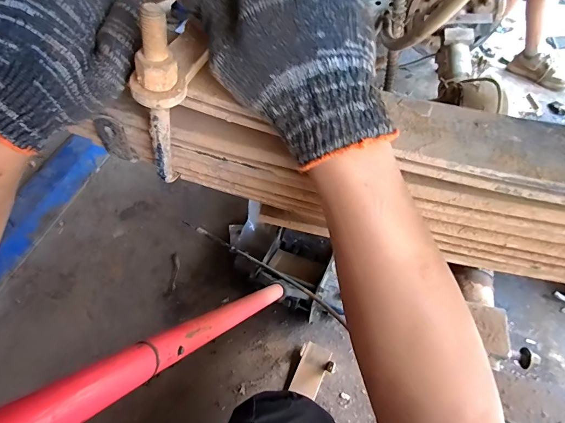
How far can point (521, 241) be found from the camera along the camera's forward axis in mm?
262

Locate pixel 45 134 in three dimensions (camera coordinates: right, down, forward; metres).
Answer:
(-0.165, -0.053, 0.224)

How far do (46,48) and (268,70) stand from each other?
0.458ft

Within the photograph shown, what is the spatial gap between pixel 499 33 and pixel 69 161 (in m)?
2.362

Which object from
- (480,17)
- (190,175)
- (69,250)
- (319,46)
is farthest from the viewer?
(480,17)

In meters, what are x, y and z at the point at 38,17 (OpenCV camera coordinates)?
(-0.150, -0.119, 0.198)

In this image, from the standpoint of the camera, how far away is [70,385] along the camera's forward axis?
224 mm

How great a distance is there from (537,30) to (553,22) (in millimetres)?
570

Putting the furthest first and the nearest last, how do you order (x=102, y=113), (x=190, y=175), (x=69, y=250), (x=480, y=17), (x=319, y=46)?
1. (x=480, y=17)
2. (x=69, y=250)
3. (x=190, y=175)
4. (x=102, y=113)
5. (x=319, y=46)

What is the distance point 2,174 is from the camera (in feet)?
0.713

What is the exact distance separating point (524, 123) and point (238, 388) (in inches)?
31.64

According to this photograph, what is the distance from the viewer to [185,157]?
0.283 metres

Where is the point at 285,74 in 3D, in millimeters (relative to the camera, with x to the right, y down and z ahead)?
(1, -75, 187)

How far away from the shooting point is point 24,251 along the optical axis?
105.3 cm

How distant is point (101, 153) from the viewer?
51.83 inches

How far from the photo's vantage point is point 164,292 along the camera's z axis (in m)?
0.988

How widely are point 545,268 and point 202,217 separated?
981mm

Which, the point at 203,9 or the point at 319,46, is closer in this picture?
the point at 319,46

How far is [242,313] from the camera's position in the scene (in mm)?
537

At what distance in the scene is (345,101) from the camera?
0.188 metres

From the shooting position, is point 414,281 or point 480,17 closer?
point 414,281

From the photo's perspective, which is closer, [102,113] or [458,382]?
[458,382]

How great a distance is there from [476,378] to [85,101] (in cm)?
28.7
